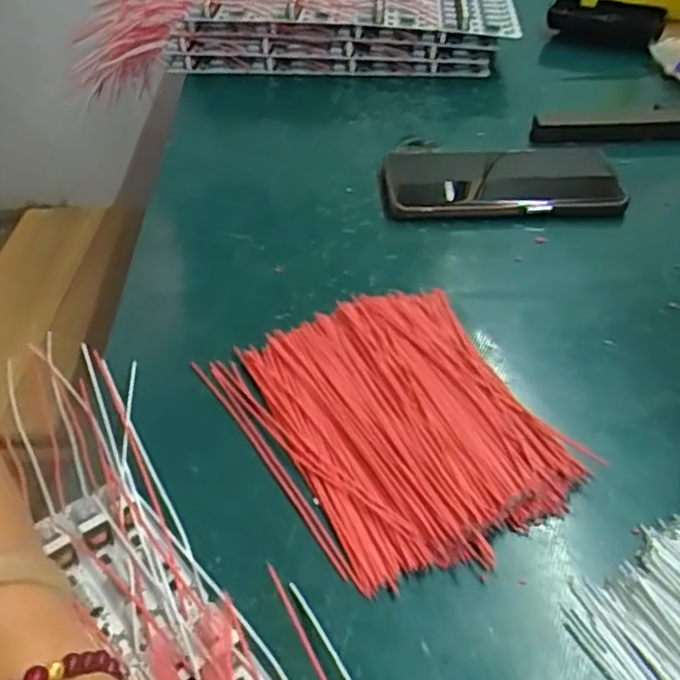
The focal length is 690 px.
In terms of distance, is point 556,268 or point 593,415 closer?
point 593,415

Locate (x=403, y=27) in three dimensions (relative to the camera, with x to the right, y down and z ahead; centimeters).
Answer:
(5.5, -27.0, 59.9)

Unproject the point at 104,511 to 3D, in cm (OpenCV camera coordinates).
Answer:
(-9.9, 7.2, 29.1)

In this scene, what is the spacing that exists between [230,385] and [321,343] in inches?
2.04

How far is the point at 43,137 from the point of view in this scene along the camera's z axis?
57.57 inches

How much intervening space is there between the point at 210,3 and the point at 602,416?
485 millimetres

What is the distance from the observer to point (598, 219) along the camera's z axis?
1.519ft

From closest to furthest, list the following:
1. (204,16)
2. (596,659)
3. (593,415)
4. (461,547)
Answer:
(596,659)
(461,547)
(593,415)
(204,16)

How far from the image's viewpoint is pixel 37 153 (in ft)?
4.919

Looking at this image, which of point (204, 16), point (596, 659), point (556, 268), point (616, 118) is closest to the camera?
point (596, 659)

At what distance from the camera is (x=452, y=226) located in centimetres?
46.6

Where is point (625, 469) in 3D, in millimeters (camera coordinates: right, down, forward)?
(133, 60, 324)

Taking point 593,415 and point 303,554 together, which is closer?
point 303,554

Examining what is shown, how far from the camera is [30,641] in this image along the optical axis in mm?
204

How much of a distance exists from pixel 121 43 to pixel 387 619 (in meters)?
0.592

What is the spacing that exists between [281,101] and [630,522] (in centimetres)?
48.6

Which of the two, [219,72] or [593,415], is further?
[219,72]

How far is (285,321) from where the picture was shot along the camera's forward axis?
1.284ft

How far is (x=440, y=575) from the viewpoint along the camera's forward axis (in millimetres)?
288

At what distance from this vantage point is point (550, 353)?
0.384m

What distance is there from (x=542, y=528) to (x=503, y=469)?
3.0 centimetres

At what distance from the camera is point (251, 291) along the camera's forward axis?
1.357 feet

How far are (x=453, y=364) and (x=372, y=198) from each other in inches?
6.88
